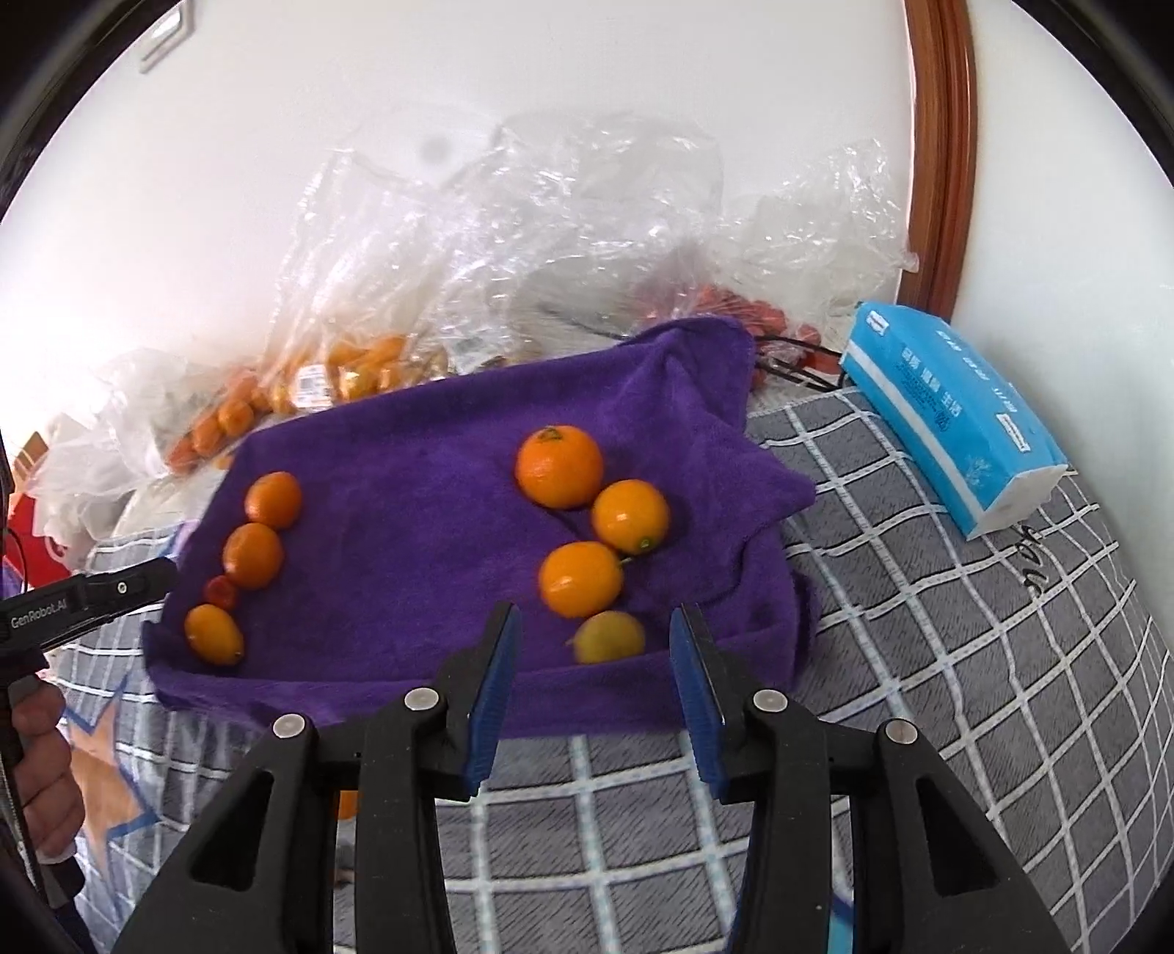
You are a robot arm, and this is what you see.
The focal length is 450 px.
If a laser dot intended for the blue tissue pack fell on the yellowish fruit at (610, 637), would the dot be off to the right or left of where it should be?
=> Left.
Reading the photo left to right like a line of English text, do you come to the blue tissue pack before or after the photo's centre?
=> After.
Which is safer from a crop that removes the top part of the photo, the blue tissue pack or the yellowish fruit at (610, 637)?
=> The yellowish fruit.
